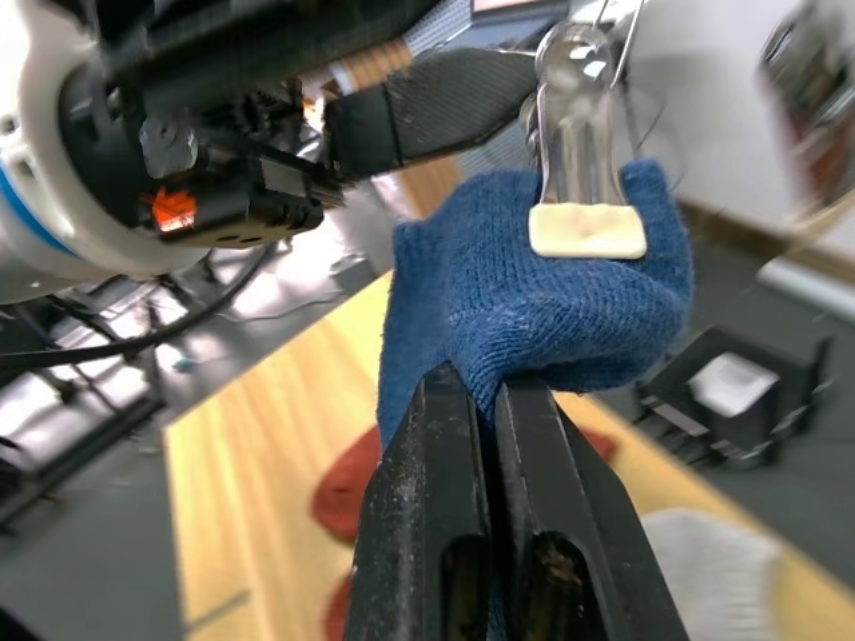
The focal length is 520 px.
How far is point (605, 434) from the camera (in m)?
0.31
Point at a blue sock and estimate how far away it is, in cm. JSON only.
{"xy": [494, 307], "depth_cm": 9.0}
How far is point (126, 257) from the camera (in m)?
0.14
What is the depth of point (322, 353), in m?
0.50
